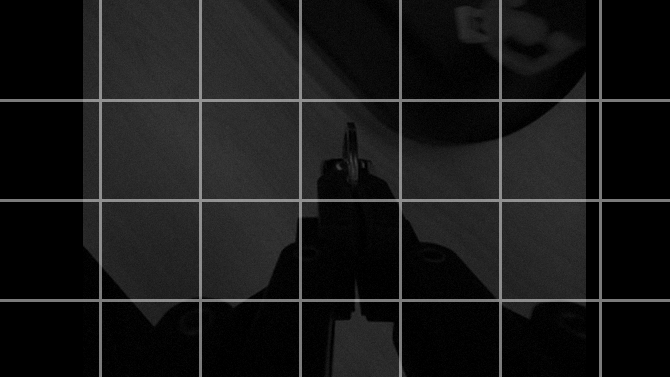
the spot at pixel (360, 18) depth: 23.9 cm
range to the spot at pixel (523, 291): 24.2 cm
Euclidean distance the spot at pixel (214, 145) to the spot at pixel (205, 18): 9.3 cm
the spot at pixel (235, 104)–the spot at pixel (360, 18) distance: 10.7 cm
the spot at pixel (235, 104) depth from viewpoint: 24.6 cm
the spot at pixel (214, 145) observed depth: 24.8 cm
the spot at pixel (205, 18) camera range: 24.5 cm
